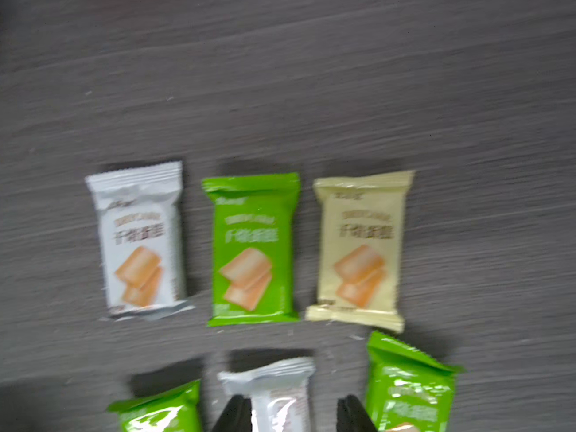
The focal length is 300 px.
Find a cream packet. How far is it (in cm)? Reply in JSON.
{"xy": [360, 202], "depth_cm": 16.7}
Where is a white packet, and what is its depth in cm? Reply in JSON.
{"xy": [136, 195], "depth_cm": 17.9}
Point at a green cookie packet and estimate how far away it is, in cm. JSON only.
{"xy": [160, 420], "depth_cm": 17.2}
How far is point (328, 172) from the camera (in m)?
0.18
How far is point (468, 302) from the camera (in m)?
0.18
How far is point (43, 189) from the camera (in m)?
0.19
